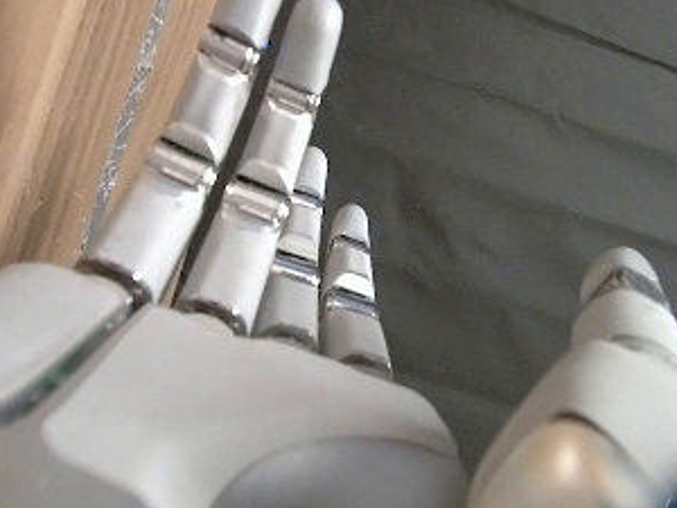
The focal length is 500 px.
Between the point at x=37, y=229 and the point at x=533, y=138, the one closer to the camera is the point at x=37, y=229.
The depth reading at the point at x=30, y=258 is 21.5cm.
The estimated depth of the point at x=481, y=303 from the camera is 52.0cm.
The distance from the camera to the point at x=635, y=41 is 51.2cm.
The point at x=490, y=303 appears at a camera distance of 52.0cm.
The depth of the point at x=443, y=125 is 51.1cm.
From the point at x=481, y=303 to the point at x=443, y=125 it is 17.3cm.
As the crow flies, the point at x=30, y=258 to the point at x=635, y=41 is 56.9cm.
